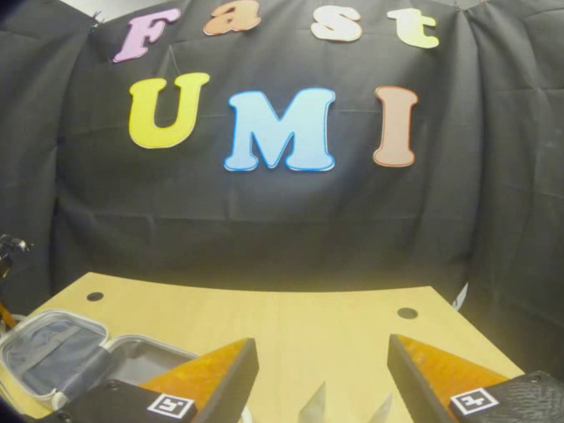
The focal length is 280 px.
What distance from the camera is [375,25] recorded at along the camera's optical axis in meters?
0.738

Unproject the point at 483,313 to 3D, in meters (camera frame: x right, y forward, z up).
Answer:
(0.680, 0.669, -0.404)

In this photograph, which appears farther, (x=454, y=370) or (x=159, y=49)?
(x=159, y=49)

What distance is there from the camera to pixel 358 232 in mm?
835

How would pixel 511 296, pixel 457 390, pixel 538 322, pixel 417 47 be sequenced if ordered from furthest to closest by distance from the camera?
pixel 417 47
pixel 511 296
pixel 538 322
pixel 457 390

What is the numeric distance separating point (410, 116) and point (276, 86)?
0.459m

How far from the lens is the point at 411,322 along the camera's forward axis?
1.780 feet

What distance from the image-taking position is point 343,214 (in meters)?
0.831

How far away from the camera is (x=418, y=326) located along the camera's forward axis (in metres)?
0.525

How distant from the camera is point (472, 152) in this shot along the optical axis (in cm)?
74.3

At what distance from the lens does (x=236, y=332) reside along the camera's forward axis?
1.748 feet

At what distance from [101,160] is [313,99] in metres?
0.840

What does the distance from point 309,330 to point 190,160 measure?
2.249 feet

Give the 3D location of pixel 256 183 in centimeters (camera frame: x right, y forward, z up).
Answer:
(-8.0, 84.2, 9.8)

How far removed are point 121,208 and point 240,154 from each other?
51.3 cm

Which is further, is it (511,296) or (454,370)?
(511,296)

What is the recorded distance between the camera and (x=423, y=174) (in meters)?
0.800

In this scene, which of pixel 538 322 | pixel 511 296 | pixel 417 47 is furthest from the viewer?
pixel 417 47

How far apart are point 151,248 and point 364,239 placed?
2.467 feet

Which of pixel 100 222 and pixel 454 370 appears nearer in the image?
pixel 454 370

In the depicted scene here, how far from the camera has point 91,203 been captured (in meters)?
0.893

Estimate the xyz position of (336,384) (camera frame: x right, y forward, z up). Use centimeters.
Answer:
(8.2, 37.3, -34.2)

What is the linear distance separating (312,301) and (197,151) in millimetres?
637
